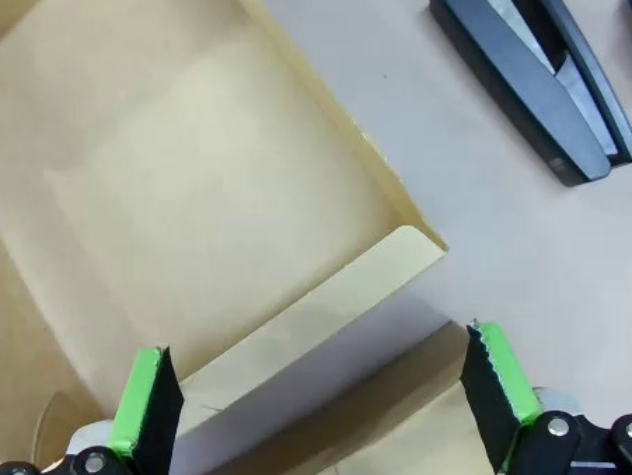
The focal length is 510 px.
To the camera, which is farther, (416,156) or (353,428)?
(416,156)

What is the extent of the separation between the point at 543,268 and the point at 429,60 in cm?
11.8

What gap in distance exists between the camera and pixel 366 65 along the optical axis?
24.4cm

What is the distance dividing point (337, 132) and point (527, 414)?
17.3cm

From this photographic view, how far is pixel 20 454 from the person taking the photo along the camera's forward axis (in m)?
0.176

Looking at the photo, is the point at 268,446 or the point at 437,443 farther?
the point at 268,446

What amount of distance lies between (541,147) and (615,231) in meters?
0.062

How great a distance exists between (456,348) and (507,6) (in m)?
0.162

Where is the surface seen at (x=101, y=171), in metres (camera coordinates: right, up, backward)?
(-0.113, 0.034, -0.251)

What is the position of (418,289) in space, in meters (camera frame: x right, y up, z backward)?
(0.049, -0.025, -0.239)

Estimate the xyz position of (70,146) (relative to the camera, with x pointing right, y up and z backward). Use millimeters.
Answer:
(-134, 49, -252)

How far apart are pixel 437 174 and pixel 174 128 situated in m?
0.134

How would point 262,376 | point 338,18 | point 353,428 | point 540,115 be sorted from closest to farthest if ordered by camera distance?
point 262,376 → point 353,428 → point 540,115 → point 338,18

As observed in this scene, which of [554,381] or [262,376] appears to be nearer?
[262,376]

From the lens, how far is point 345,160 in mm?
241

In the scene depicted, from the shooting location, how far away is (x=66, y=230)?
252 mm

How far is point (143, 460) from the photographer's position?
0.100m

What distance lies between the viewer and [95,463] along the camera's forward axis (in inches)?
3.45

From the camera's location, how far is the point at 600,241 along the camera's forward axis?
0.234 metres

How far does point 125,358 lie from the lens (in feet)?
0.819

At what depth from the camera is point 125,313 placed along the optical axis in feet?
0.819

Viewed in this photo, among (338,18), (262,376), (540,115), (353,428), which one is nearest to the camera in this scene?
(262,376)

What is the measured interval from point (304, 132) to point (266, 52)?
0.047m
